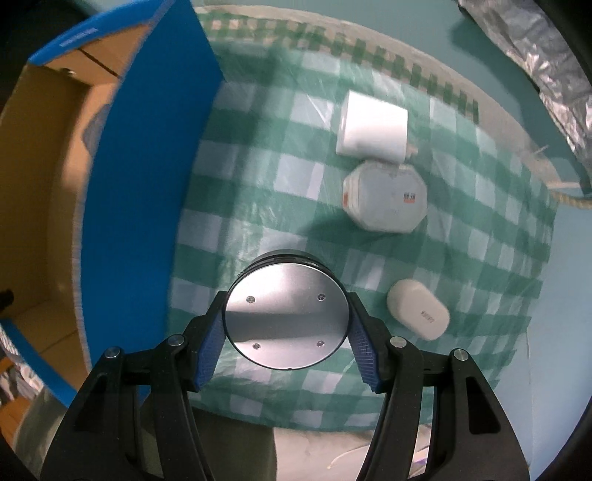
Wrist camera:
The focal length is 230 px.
the point at (x=455, y=97) distance to camera: 0.157 m
sensor-to-round silver-topped disc distance: 0.105 m
white earbud case position in the image: (x=418, y=309)
estimated depth of the point at (x=213, y=163): 0.166 m
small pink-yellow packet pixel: small pink-yellow packet not visible
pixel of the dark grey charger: not in frame
pixel of the green checked tablecloth: (x=236, y=207)
